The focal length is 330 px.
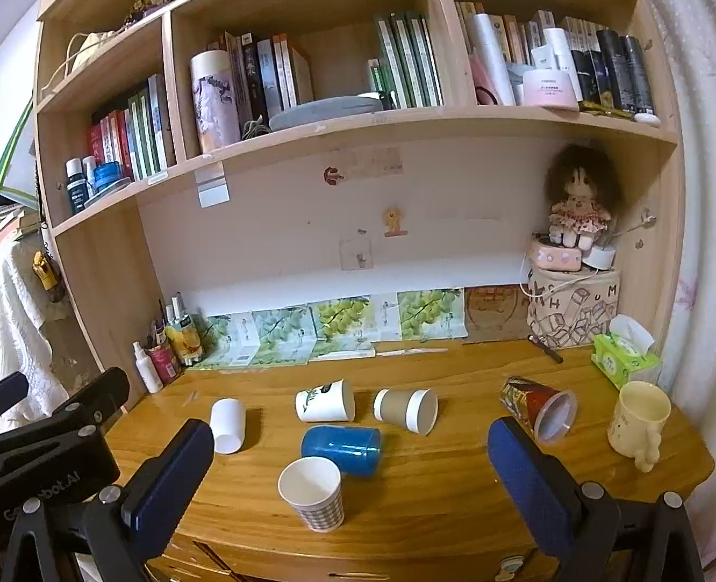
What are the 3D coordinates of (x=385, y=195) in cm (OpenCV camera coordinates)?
(5.7, -20.2, 68.4)

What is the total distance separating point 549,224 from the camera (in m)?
0.658

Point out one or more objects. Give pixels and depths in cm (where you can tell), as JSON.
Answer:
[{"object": "tabletop", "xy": [455, 483], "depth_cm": 37.1}, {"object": "cream mug", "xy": [638, 424]}]

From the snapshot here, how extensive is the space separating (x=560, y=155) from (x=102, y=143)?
100.6 centimetres

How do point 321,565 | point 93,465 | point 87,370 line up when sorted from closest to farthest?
point 93,465 < point 321,565 < point 87,370

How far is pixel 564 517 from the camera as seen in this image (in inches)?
2.23

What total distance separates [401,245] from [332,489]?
20.51 inches

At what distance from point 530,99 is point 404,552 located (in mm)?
582

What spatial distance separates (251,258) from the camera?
2.496 feet

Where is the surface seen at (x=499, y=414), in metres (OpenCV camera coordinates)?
(0.230, 0.195, 0.476)

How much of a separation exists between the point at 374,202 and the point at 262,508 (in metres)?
0.603

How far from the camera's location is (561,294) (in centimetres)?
57.1

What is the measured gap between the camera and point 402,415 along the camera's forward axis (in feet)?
1.502

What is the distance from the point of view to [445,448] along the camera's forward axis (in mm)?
432

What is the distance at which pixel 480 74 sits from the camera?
354 mm

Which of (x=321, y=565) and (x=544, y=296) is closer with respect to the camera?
(x=321, y=565)

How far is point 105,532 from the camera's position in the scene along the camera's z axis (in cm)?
4.5

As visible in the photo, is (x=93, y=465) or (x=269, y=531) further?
(x=269, y=531)
